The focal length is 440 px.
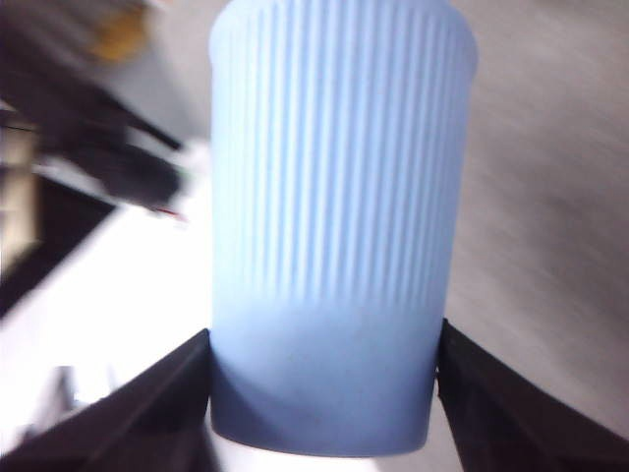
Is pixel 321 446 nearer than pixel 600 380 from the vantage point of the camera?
Yes

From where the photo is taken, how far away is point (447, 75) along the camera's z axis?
9.9cm

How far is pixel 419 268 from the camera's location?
0.102 meters

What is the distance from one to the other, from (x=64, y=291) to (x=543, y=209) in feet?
1.976

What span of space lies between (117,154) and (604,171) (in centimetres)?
39.9

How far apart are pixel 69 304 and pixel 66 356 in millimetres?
74

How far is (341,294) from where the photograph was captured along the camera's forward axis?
95 mm

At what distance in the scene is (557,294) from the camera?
285 mm

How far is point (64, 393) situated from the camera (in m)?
0.531

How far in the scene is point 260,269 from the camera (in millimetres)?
98

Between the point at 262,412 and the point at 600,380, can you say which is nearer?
the point at 262,412

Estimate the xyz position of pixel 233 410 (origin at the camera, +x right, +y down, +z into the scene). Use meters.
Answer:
(-0.021, 0.041, 0.103)

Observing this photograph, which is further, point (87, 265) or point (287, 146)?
point (87, 265)

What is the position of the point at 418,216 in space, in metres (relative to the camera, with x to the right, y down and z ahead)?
(0.021, -0.004, 0.100)

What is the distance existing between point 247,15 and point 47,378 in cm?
61.6

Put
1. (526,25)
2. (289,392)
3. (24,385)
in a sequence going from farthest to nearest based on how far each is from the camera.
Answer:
1. (24,385)
2. (526,25)
3. (289,392)

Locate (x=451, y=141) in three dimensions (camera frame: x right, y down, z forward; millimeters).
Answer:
(30, -22, 104)

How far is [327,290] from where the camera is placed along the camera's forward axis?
0.095m

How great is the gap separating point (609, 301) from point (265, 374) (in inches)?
9.89

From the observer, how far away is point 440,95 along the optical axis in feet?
0.324

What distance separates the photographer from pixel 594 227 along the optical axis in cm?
28.8

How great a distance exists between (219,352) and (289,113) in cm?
5.8

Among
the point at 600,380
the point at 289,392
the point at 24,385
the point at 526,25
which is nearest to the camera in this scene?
the point at 289,392
